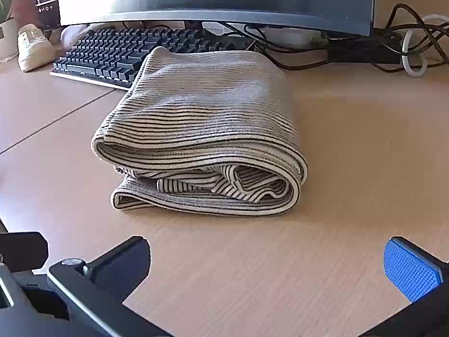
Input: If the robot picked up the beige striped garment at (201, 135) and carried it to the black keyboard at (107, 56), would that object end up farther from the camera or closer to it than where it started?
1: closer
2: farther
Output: 2: farther
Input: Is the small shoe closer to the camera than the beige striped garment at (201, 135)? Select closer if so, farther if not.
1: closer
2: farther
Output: 2: farther
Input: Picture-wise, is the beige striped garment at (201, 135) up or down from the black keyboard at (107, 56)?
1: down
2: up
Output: 1: down
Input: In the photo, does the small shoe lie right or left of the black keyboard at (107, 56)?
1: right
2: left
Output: 2: left
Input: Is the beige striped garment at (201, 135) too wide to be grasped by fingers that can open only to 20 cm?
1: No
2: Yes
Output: 1: No
